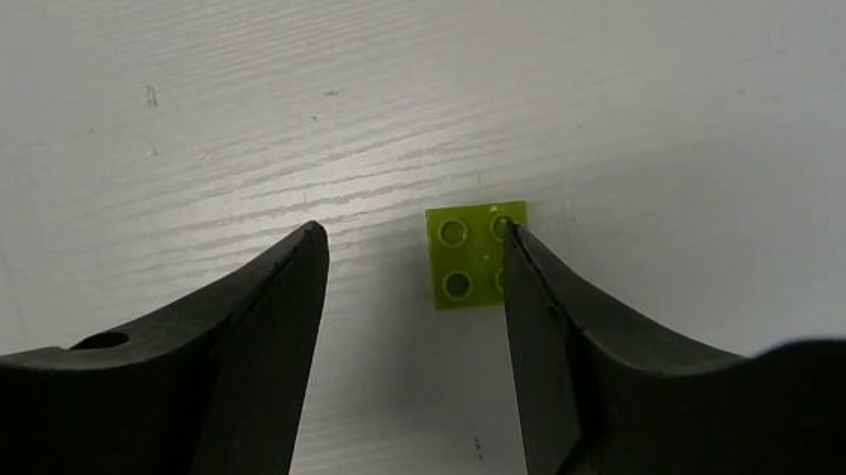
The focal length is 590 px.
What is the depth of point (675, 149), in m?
0.203
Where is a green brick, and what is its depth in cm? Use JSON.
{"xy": [463, 232], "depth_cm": 18.3}
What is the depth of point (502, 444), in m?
0.196
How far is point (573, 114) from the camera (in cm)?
20.5
